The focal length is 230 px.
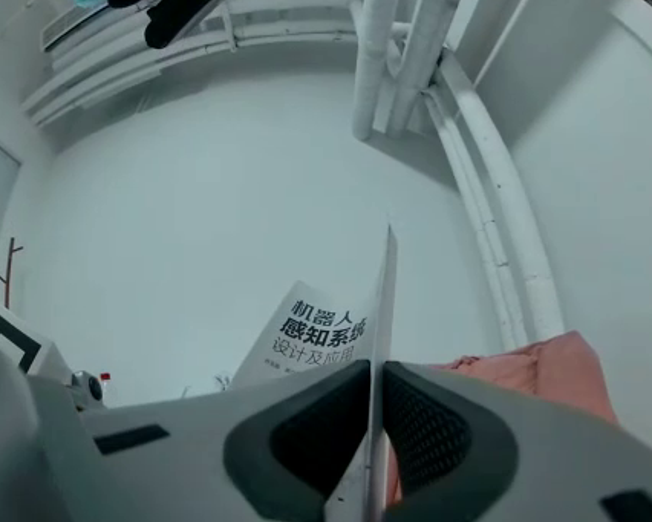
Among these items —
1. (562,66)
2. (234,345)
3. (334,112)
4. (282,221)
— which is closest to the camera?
(562,66)

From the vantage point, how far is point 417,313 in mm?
954

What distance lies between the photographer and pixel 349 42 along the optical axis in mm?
1191

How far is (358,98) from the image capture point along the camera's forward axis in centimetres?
97.3

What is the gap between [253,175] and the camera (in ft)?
3.897

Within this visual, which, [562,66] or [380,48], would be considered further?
[380,48]

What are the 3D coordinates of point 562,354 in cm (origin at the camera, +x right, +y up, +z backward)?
(48.6, -21.4, -31.4)

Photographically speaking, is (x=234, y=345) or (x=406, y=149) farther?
(x=406, y=149)

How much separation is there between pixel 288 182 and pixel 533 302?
45.40 inches

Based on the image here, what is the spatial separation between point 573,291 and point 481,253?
35.4 centimetres

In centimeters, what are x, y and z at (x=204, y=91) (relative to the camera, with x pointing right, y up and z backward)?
(-95.7, 121.0, -143.4)

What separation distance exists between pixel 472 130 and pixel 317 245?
79.2 cm

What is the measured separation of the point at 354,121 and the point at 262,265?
0.884 m

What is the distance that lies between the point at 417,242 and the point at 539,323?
0.659m

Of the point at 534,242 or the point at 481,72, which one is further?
the point at 481,72

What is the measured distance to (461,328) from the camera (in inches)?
35.91

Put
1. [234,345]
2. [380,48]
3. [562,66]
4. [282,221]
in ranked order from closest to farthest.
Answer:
[562,66], [380,48], [234,345], [282,221]

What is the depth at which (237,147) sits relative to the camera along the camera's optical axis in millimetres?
1250

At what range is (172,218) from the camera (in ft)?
3.790

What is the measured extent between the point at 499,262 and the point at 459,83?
0.703 metres

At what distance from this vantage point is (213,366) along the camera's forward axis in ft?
3.130

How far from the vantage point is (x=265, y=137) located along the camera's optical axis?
1257 millimetres

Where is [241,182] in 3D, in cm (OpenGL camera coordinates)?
(-45.3, 39.8, -118.2)
